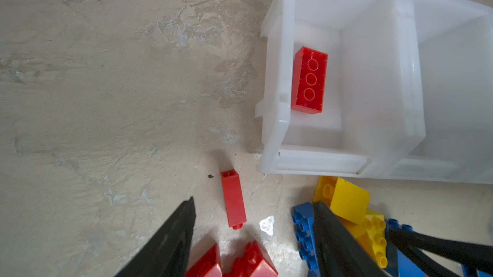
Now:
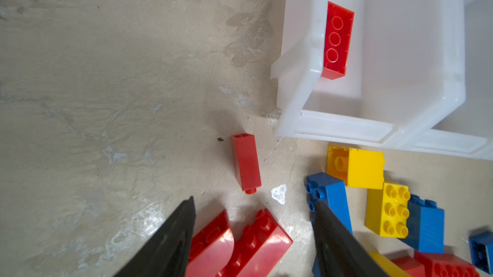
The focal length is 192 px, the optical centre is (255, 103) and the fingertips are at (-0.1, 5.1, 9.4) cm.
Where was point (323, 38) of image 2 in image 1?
[289, 93]
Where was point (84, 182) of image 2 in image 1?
[87, 223]
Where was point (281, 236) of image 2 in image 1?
[266, 269]
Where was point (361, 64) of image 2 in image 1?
[340, 97]
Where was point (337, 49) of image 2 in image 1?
[313, 88]
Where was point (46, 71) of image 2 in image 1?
[56, 125]
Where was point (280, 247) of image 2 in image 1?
out of view
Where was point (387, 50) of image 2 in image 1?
[359, 86]
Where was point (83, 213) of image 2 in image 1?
[86, 252]
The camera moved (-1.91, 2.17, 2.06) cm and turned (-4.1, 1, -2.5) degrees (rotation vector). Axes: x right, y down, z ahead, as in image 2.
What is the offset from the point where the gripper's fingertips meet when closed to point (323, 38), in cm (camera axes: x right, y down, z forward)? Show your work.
In image 1: (289, 93)
Lens distortion: small, but non-square pixels can throw off triangulation
Depth by eye ≈ 11.9 cm
Right of the camera ≈ 4.2 cm
Down from the camera ≈ -3.8 cm
From the fingertips = (right, down, depth) - fingertips = (4.2, -3.8, 11.9) - (-0.1, 5.1, 9.4) = (4.3, -8.9, 2.5) cm
If I closed now, would that point be between the fingertips? no
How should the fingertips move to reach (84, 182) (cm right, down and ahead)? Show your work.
In image 1: (87, 223)
Lens distortion: small, but non-square pixels can throw off triangulation
Depth by eye ≈ 14.8 cm
Right of the camera ≈ -13.2 cm
Down from the camera ≈ 5.7 cm
From the fingertips = (right, down, depth) - fingertips = (-13.2, 5.7, 14.8) - (-0.1, 5.1, 9.4) = (-13.1, 0.6, 5.4) cm
If I closed now, would that point be between the fingertips? no
